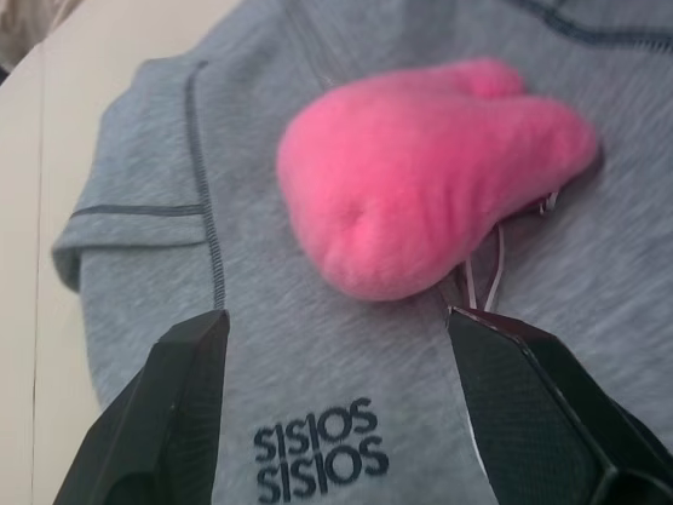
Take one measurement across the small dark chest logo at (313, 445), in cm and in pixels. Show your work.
Actual size: about 2.3 cm
Opposite edges: (305, 417), (327, 492)
Apparent size = sqrt((327 - 305)^2 + (492 - 417)^2) = 78 px
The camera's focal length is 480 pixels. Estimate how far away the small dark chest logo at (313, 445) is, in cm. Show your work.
Depth = focal length * actual size / apparent size = 480 * 2.3 / 78 = 14.2 cm
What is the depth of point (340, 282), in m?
0.134
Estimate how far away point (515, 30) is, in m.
0.170
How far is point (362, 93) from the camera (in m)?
0.133
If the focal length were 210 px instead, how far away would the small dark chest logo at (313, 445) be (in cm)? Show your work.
Depth = focal length * actual size / apparent size = 210 * 2.3 / 78 = 6.2 cm
